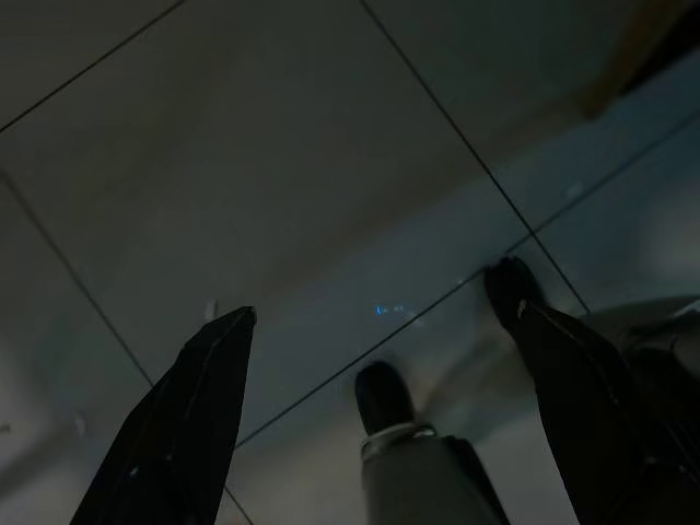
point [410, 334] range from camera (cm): 63
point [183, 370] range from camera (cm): 8
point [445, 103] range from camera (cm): 68
